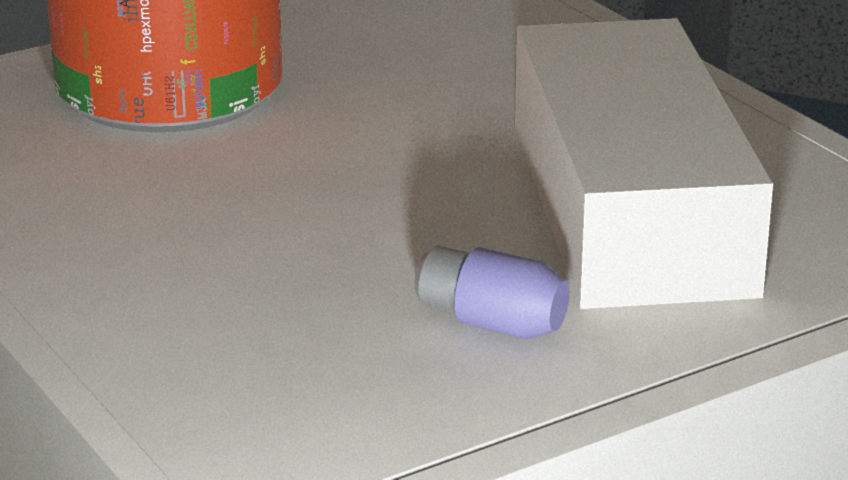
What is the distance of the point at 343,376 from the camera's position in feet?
1.780

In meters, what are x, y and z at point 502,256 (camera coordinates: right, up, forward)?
(0.021, -0.004, 0.555)

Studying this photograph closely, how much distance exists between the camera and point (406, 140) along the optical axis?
2.179 feet

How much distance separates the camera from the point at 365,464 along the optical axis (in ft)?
1.667

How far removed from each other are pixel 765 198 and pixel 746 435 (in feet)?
0.211

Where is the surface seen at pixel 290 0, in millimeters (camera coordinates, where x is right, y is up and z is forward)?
(-48, 86, 766)

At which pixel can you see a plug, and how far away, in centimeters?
(493, 290), 54.9 centimeters

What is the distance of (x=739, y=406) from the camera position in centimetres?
53.8

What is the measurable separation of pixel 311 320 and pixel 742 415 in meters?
0.116

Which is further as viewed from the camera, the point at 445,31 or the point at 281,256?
the point at 445,31

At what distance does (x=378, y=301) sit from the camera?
1.890ft

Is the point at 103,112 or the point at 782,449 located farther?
the point at 103,112

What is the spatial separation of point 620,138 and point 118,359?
0.491ft

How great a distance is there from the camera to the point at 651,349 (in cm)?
55.4

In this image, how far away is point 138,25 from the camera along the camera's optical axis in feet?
2.124

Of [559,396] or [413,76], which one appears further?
[413,76]

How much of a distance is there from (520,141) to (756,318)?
12.2 centimetres

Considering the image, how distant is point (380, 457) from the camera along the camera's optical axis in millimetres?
511
